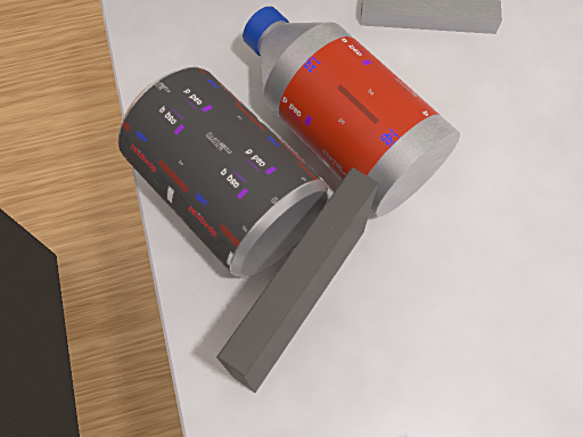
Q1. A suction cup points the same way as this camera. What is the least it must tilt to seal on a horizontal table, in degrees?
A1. 22

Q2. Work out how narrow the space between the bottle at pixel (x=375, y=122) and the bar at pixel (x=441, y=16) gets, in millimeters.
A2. 46

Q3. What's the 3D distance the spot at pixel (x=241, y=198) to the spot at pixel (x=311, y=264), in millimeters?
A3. 51

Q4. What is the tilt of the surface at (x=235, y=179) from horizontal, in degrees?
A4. 11

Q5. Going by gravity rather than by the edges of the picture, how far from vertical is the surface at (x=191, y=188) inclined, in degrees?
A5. 47

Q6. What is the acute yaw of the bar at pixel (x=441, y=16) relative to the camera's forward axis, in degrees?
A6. 84

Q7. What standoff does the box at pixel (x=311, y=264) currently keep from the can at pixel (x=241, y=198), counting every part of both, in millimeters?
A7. 9

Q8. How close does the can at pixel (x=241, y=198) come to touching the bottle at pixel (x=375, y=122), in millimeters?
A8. 14

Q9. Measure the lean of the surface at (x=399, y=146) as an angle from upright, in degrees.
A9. 71

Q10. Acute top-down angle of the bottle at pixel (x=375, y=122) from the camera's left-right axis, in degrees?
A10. 49

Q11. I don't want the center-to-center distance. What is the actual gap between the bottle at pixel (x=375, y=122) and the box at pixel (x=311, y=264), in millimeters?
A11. 4

